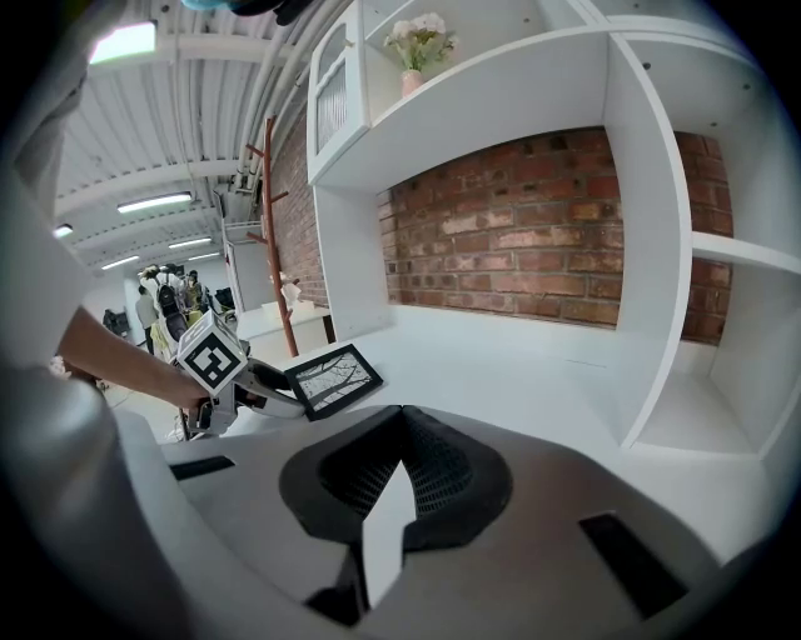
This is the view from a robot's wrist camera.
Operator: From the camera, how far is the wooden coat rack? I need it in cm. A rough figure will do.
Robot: I'd estimate 61 cm.
